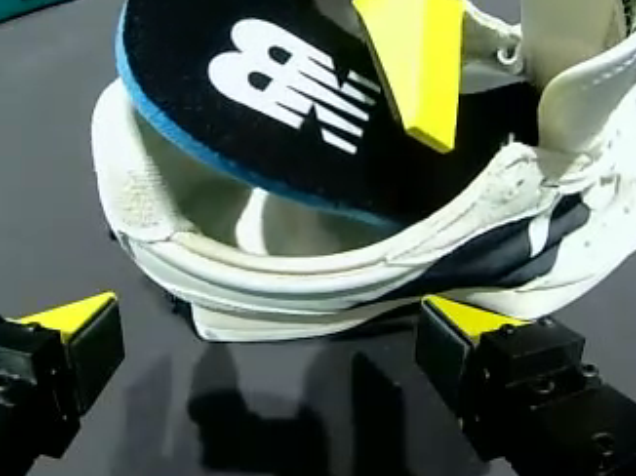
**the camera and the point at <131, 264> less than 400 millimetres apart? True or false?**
True

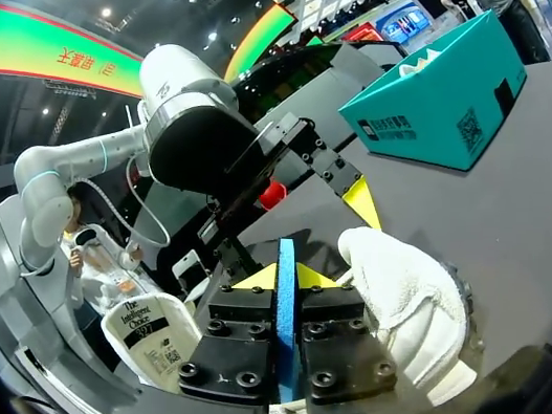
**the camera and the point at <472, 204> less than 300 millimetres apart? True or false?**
True

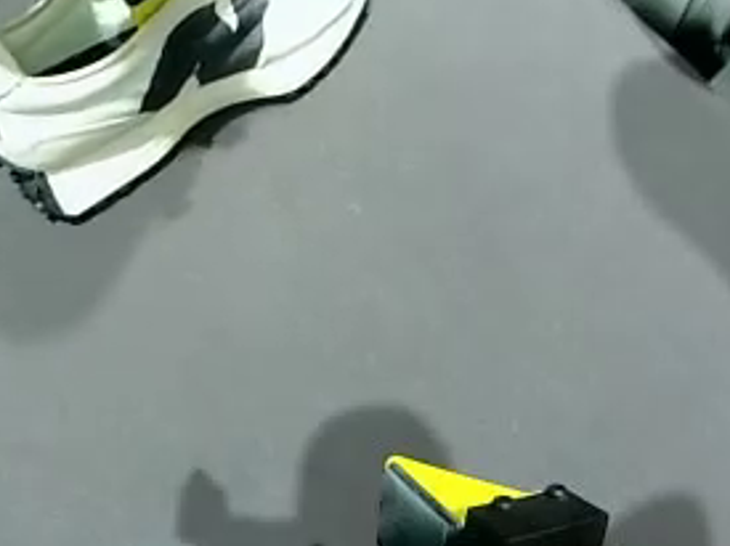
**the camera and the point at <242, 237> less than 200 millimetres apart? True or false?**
False

